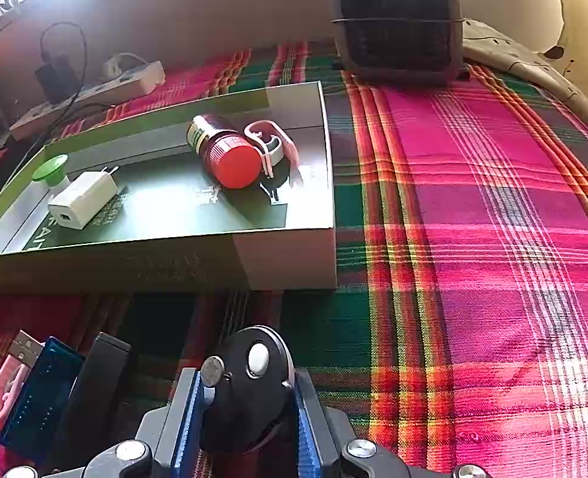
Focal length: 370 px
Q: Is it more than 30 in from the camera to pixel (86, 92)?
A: No
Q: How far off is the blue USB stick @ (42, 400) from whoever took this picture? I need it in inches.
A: 4.4 in
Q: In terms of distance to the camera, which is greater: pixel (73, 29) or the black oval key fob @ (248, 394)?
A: Pixel (73, 29)
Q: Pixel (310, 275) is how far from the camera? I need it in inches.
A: 6.0 in
